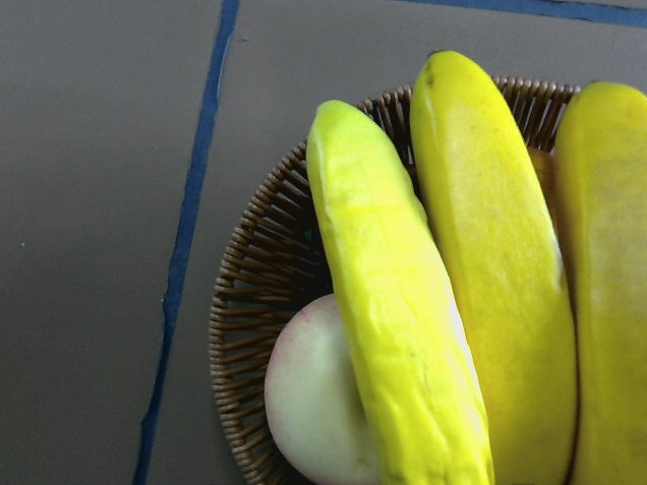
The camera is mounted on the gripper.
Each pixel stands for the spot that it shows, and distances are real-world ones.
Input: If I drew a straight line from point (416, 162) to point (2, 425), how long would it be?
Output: 27.5 cm.
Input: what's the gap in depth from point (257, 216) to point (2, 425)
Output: 5.3 cm.
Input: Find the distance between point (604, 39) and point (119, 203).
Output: 27.9 cm.
